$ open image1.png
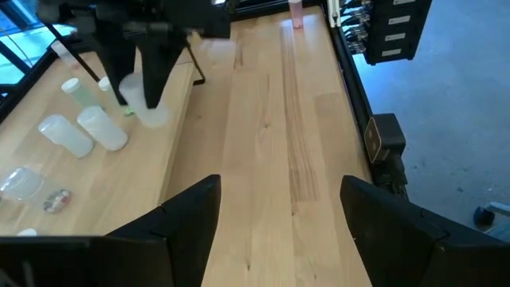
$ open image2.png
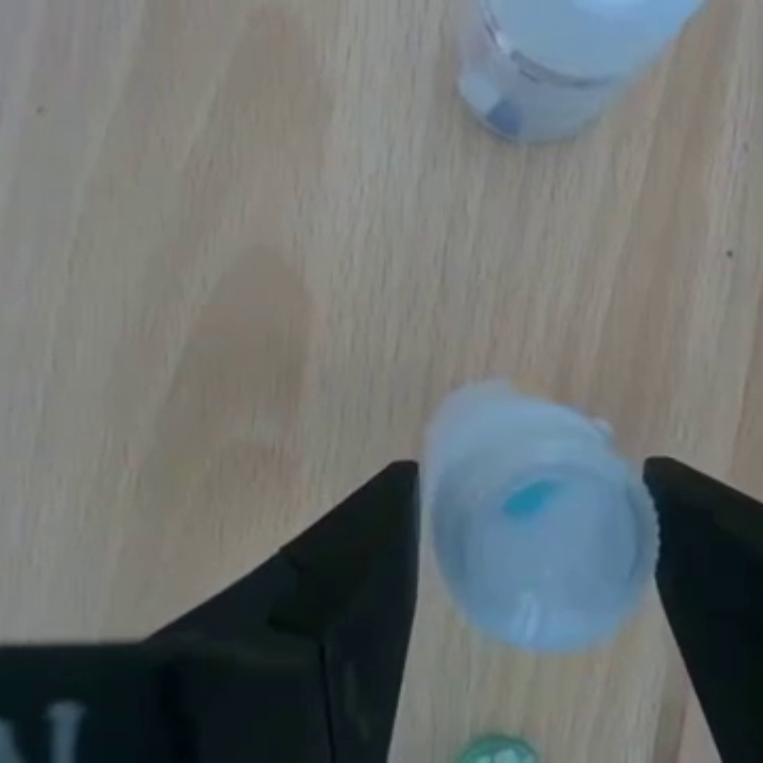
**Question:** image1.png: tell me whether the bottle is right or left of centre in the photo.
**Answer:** left

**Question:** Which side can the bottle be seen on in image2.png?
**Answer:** right

